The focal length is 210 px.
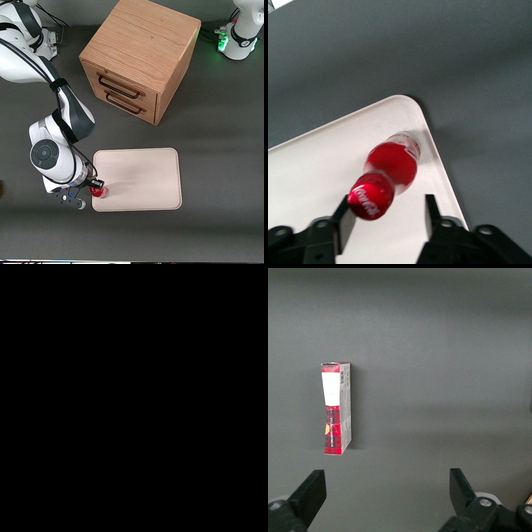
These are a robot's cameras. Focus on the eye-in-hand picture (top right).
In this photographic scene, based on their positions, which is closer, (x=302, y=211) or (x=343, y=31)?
(x=343, y=31)

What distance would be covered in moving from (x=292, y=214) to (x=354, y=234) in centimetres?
10.7

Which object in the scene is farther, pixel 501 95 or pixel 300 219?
pixel 300 219

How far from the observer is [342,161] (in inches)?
12.69

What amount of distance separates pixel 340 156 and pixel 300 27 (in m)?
0.199

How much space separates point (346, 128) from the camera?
0.316 meters

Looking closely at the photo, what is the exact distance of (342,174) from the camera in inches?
12.78

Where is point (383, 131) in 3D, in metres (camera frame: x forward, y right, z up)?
(0.310, -0.024, 0.000)

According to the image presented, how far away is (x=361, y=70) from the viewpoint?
304 millimetres

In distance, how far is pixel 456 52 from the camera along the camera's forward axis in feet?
0.939

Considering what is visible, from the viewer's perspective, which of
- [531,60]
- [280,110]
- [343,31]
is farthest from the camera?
[280,110]

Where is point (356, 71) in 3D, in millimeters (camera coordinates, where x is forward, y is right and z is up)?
(305, -62, 88)

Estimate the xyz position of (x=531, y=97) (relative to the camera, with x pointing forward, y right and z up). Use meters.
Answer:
(0.281, 0.175, 0.047)

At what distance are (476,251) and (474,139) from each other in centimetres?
21.9

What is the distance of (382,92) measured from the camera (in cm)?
30.4

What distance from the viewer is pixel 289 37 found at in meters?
0.311

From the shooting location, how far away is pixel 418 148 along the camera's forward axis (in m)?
0.286

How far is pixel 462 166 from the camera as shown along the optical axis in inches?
11.90

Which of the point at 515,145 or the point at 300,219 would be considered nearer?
the point at 515,145

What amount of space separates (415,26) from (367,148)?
0.185 metres

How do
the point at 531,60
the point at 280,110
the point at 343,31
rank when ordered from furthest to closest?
1. the point at 280,110
2. the point at 343,31
3. the point at 531,60

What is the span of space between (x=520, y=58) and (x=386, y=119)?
0.198 meters

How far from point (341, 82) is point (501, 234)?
0.278 m
